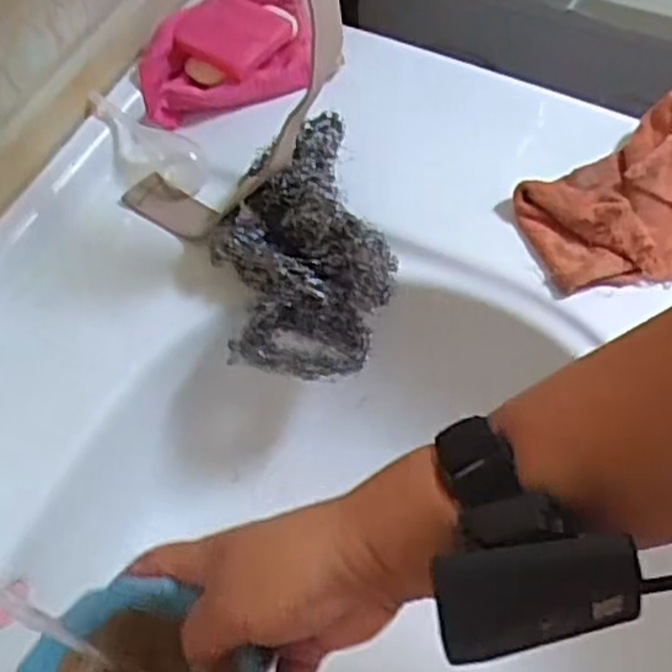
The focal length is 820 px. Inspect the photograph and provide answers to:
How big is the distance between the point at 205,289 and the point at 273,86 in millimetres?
152

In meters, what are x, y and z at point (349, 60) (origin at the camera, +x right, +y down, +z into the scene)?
(0.010, -0.195, 0.577)

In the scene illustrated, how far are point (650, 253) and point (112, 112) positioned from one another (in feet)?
1.16

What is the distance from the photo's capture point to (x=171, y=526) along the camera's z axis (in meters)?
0.53

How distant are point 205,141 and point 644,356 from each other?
0.34 m

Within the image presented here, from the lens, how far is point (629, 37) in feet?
1.96

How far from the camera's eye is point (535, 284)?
0.49 metres

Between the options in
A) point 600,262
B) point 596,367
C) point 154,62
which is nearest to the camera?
point 596,367

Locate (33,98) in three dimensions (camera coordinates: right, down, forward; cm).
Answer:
(-18.6, -14.6, 49.9)

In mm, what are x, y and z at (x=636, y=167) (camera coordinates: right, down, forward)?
(188, -105, 512)

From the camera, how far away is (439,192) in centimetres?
68.8

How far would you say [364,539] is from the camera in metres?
0.33

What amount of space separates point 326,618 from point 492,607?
0.08 metres

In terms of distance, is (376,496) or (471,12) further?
(471,12)

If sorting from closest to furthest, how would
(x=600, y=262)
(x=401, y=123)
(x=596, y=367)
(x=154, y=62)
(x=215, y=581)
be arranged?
(x=596, y=367) < (x=215, y=581) < (x=600, y=262) < (x=154, y=62) < (x=401, y=123)

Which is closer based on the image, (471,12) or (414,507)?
(414,507)

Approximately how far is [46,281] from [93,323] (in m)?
0.04

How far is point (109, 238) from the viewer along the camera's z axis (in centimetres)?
51.7

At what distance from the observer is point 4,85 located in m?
0.47

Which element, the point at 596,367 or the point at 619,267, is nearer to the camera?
the point at 596,367

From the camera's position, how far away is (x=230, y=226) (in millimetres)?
488

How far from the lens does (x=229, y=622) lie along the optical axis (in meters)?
0.34

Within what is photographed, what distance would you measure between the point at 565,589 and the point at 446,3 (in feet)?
1.67
